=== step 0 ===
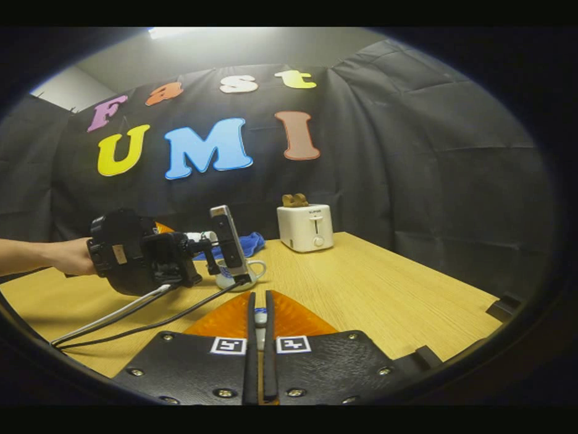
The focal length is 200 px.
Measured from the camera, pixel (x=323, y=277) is 366 mm away.
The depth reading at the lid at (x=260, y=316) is 102 mm.
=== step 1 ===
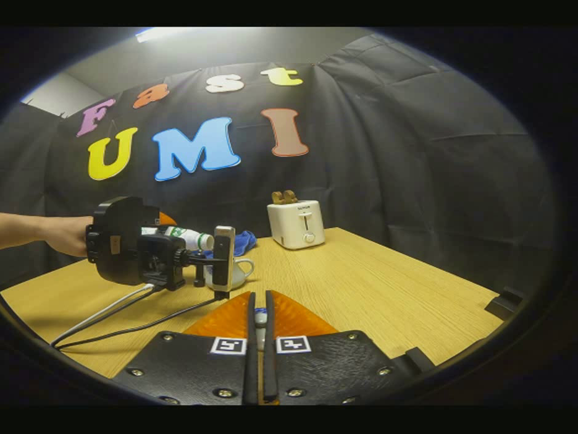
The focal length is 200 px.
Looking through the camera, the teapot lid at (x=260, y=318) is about 100 mm away.
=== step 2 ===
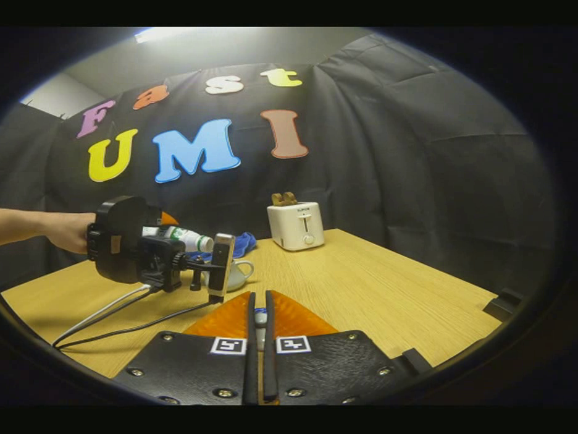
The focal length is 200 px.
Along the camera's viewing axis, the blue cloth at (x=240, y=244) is 608 mm out.
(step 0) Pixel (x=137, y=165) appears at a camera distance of 674 mm.
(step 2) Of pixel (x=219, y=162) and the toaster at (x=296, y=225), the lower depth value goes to the toaster at (x=296, y=225).
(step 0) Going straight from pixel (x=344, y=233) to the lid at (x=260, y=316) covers 725 mm.
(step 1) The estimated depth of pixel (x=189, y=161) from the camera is 691 mm.
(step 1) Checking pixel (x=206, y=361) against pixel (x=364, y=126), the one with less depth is pixel (x=206, y=361).
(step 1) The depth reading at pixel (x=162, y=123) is 671 mm.
